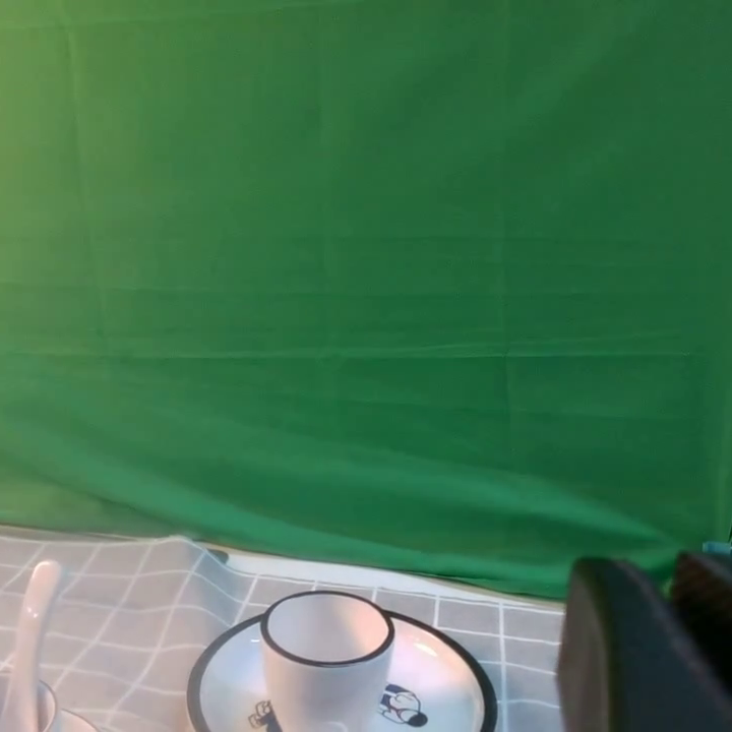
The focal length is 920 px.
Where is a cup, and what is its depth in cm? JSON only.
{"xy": [327, 628], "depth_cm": 54.9}
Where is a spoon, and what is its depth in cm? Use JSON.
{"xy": [35, 628], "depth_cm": 46.1}
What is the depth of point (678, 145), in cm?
59.3
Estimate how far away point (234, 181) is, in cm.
67.9
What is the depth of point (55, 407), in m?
0.787
